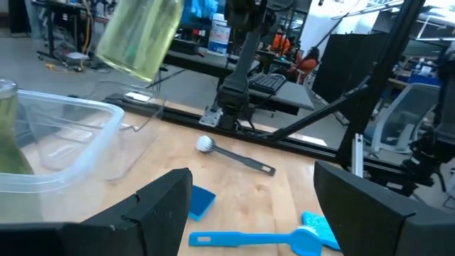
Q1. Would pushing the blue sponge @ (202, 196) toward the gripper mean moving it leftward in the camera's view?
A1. no

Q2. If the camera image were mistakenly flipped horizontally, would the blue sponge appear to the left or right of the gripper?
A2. right

